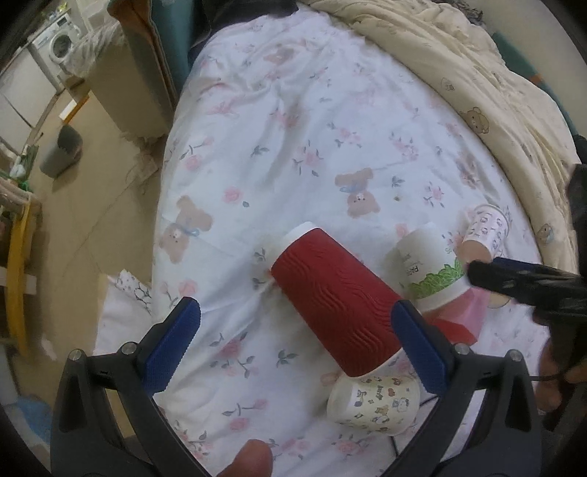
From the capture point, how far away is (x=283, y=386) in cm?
18.4

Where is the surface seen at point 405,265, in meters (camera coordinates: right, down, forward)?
(0.120, 0.033, 0.222)

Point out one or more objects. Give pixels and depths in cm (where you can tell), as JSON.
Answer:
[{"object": "small cartoon-print cup", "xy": [374, 403], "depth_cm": 14.4}, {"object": "pink-patterned cup", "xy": [484, 230], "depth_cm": 22.0}, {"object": "red cup", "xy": [338, 304], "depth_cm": 15.9}, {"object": "cream quilt", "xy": [477, 80]}, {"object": "pink cup", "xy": [466, 315], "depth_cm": 18.0}, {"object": "bed", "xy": [301, 121], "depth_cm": 26.4}]

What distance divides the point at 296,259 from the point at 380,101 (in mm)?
313

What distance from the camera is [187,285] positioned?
0.189 metres

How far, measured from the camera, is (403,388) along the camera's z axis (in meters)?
0.156

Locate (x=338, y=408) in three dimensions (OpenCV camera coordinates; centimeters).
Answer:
(3.9, 15.1, 15.3)

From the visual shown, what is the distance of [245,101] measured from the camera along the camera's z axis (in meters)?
0.264

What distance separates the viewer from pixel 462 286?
0.567 feet

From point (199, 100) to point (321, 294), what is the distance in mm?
290

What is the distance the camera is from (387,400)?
14.6cm

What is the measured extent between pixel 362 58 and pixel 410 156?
9.81 inches

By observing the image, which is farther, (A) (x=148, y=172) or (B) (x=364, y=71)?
(A) (x=148, y=172)

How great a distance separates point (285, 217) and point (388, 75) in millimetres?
373

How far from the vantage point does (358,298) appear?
15.8 centimetres

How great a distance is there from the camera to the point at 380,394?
150 millimetres

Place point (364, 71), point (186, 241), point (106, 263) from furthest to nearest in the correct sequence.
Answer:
1. point (106, 263)
2. point (364, 71)
3. point (186, 241)

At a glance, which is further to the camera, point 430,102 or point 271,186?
point 430,102
